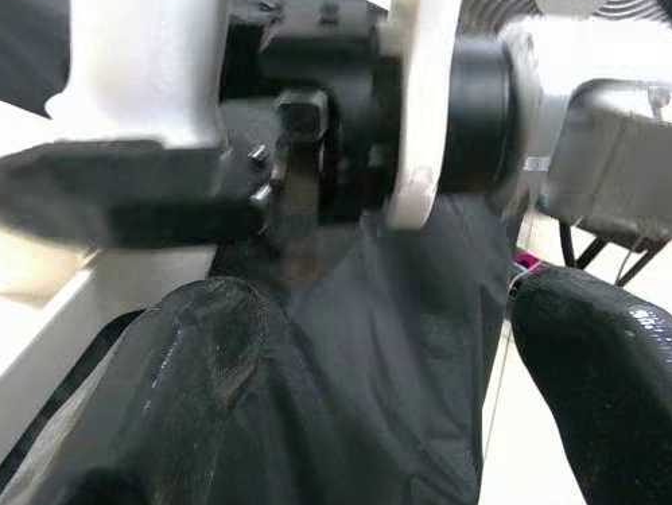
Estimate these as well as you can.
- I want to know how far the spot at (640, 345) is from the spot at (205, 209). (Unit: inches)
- ~3 inches
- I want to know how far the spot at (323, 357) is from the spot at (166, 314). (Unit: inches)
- ~5 inches
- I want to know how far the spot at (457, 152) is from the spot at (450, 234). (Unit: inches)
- ~5 inches
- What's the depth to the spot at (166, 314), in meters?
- ~0.08 meters
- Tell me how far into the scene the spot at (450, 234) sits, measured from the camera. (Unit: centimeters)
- ~27 centimeters
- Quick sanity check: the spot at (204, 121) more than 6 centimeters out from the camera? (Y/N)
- Y
